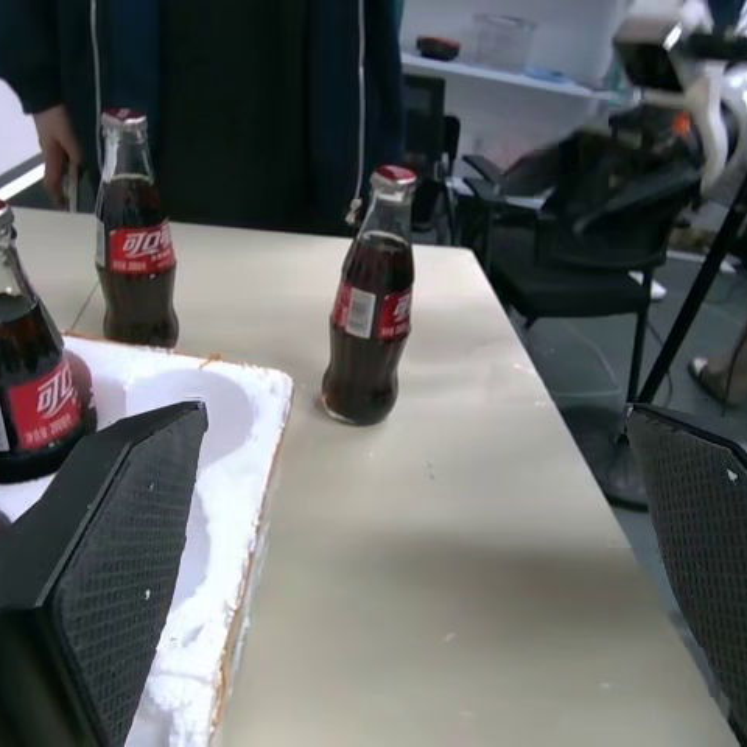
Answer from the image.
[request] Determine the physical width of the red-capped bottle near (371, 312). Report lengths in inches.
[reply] 1.8 in or so.
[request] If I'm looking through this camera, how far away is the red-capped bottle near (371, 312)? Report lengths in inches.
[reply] I'd estimate 15.7 in.
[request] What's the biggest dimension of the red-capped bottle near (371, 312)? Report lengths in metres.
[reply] My estimate is 0.176 m.
